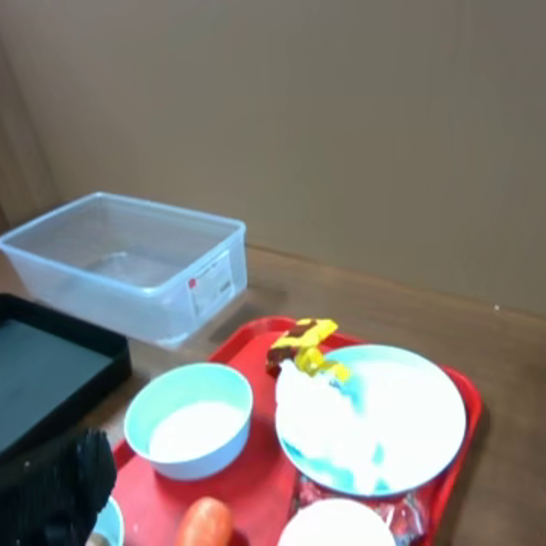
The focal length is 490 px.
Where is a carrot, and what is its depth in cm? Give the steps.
Pixel: (208, 520)
Edges: (181, 521), (231, 521)
Size in the image = 231 − 181 = 50 px
Real size ≈ 3.8 cm
Depth = focal length × real size / size in the image = 490 × 3.8 / 50 = 37.2 cm
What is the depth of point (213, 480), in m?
0.452
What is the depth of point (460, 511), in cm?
41.8
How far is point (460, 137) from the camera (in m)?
0.556
